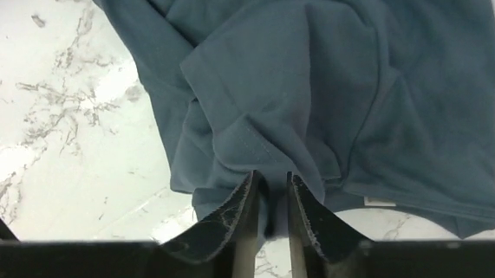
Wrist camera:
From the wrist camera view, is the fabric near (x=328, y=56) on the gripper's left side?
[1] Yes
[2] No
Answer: 2
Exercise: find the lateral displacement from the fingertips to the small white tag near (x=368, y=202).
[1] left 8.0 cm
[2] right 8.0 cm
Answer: 2
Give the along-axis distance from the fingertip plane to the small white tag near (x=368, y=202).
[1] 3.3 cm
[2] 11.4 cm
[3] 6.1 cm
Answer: 3
